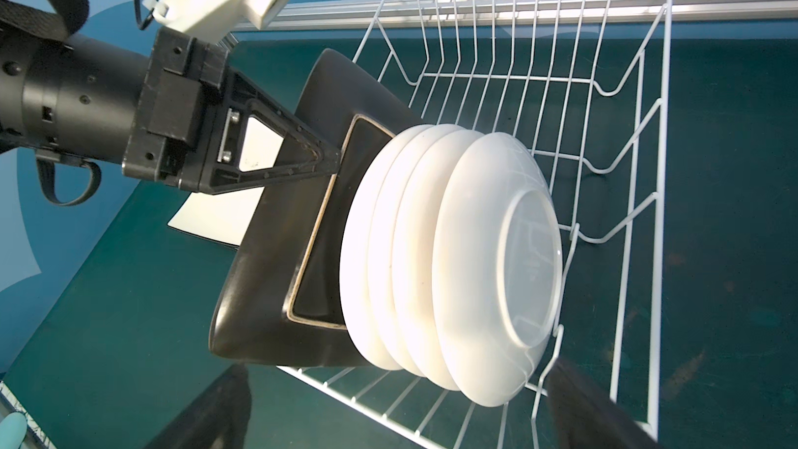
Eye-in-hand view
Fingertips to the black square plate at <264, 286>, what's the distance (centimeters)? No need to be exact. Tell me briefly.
The fingertips are 14 centimeters from the black square plate at <264, 286>.

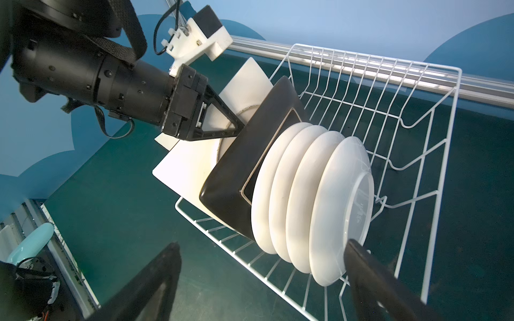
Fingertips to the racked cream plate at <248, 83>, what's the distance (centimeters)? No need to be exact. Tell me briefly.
The fingertips are 21 centimeters from the racked cream plate at <248, 83>.

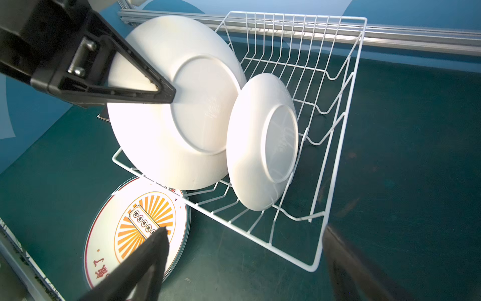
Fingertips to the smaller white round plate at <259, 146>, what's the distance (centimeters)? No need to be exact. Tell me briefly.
The fingertips are 13 centimeters from the smaller white round plate at <259, 146>.

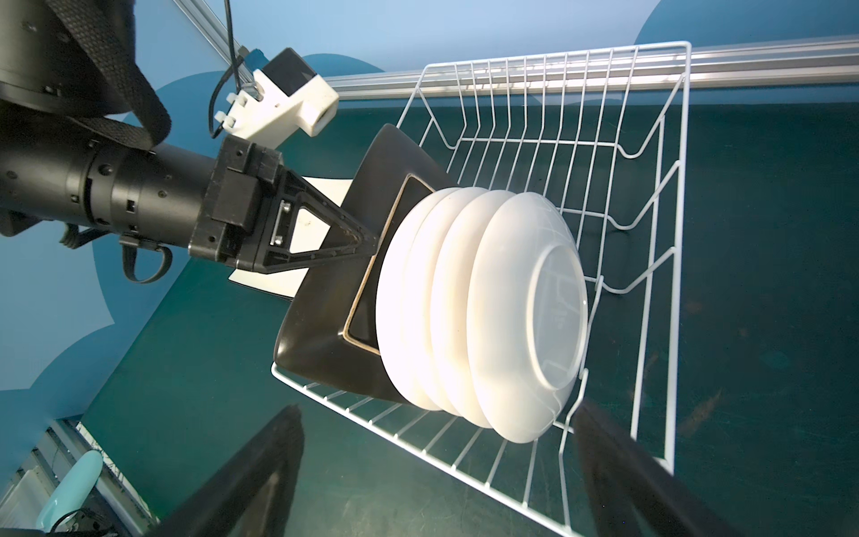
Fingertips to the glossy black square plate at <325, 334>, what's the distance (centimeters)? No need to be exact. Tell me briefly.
The fingertips are 14 centimeters from the glossy black square plate at <325, 334>.

